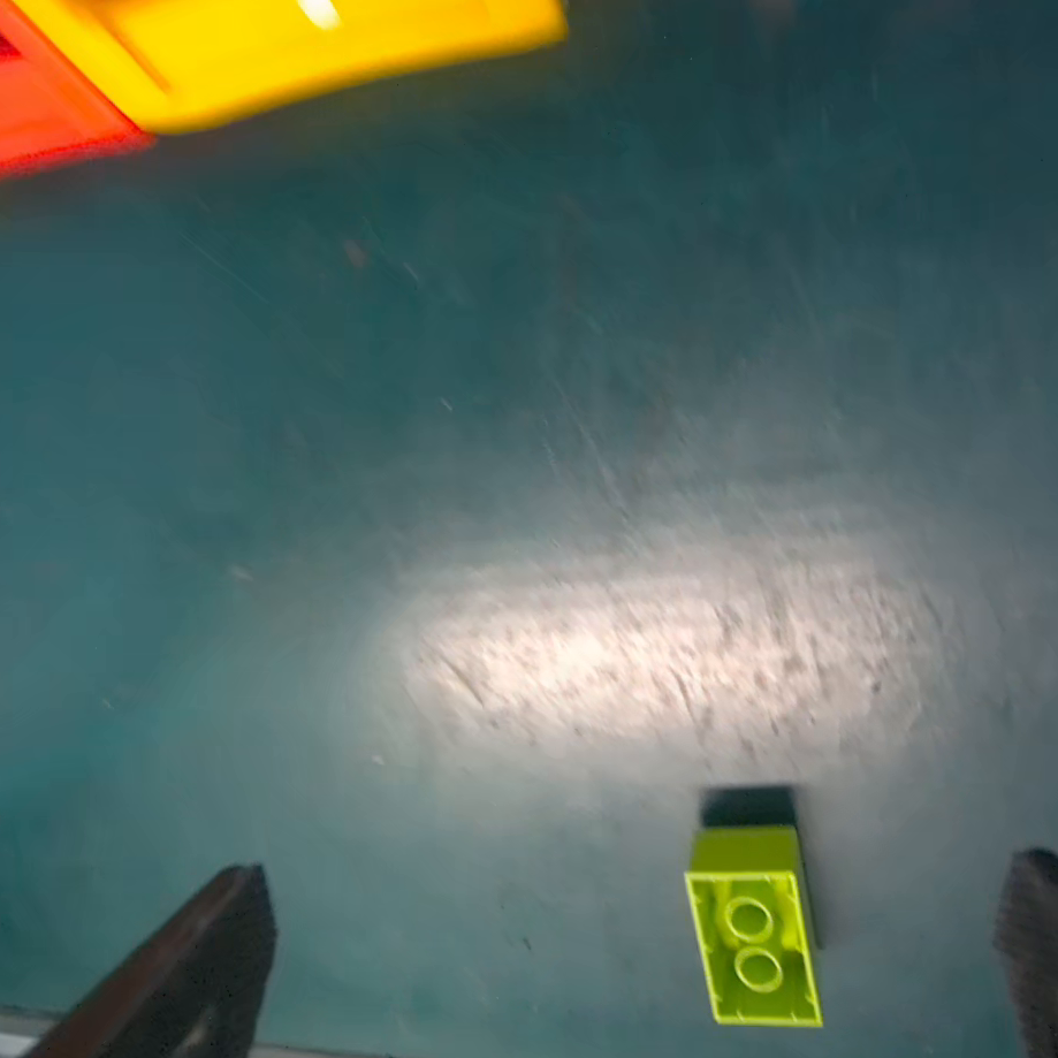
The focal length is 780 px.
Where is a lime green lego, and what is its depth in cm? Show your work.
Pixel: (744, 873)
Edges: (697, 935), (807, 921)
Apparent size = sqrt((807 - 697)**2 + (935 - 921)**2) = 111 px
Actual size ~ 3.3 cm
Depth = focal length * actual size / apparent size = 780 * 3.3 / 111 = 23.2 cm
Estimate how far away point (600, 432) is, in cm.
22.7
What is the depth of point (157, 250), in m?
0.250
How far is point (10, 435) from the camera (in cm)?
28.2
